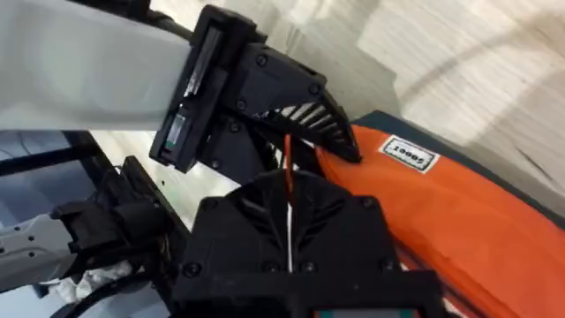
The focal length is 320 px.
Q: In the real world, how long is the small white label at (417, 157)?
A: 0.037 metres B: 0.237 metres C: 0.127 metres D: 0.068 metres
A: A: 0.037 metres
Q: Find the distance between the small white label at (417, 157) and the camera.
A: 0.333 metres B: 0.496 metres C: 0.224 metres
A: C: 0.224 metres
